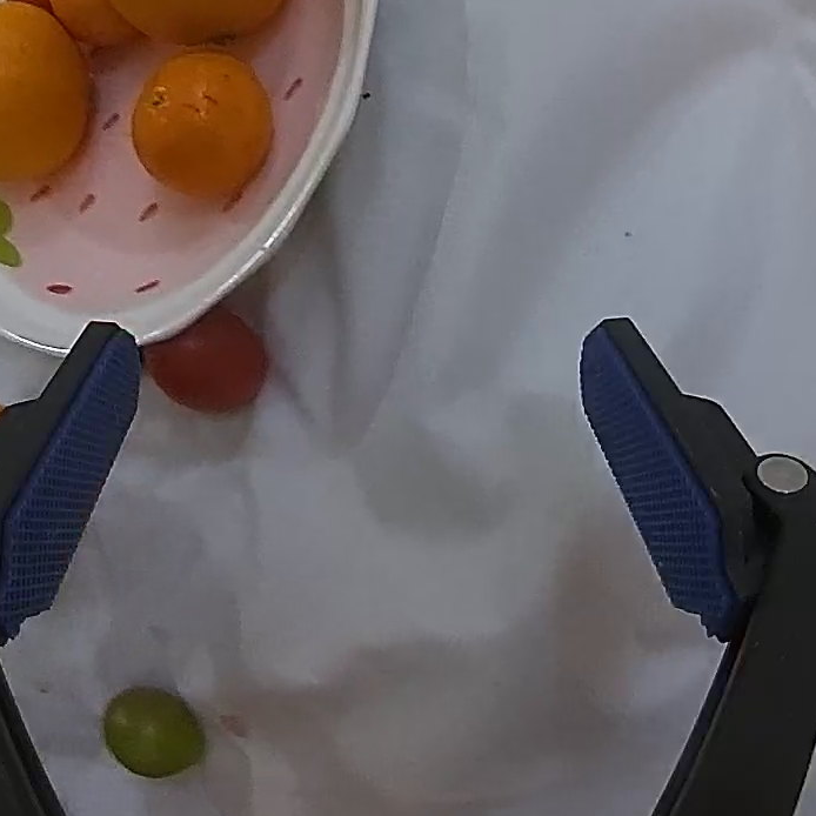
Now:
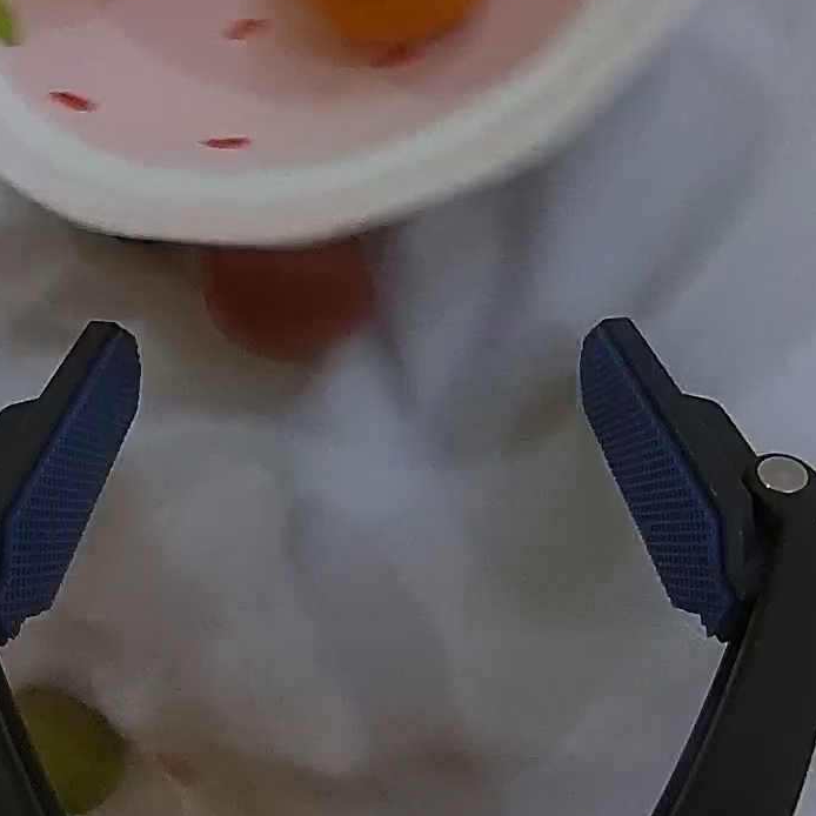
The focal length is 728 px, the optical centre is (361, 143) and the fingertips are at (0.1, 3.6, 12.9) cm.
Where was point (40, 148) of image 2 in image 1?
[48, 324]
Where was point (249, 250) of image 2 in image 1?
[163, 342]
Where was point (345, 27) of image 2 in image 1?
[194, 194]
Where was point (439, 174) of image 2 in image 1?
[245, 261]
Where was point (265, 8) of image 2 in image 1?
[157, 195]
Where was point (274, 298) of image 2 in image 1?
[205, 372]
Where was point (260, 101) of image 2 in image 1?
[163, 255]
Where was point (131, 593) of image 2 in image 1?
[176, 601]
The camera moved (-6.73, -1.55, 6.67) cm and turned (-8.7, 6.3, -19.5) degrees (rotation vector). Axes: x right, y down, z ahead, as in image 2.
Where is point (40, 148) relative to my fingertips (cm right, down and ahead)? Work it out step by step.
Match in image 1: (48, 324)
Lens distortion: too large to triangulate
Depth ≈ 13.5 cm
Right of the camera ≈ -6.4 cm
Down from the camera ≈ 0.1 cm
Offset = (right, down, depth) - fingertips = (-6.4, 0.1, 13.5) - (0.1, 3.6, 12.9) = (-6.5, -3.5, 0.6) cm
If I closed now, would that point be between the fingertips? no
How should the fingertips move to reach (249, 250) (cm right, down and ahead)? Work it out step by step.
Match in image 1: (163, 342)
Lens distortion: too large to triangulate
Depth ≈ 12.8 cm
Right of the camera = (x - centre x) · depth / focal length = (249 - 361) · 12.8 / 728 = -2.0 cm
Down from the camera = (y - centre y) · depth / focal length = (250 - 143) · 12.8 / 728 = 1.9 cm
Offset = (right, down, depth) - fingertips = (-2.0, 1.9, 12.8) - (0.1, 3.6, 12.9) = (-2.1, -1.7, -0.1) cm
If I closed now, would that point be between the fingertips? maybe
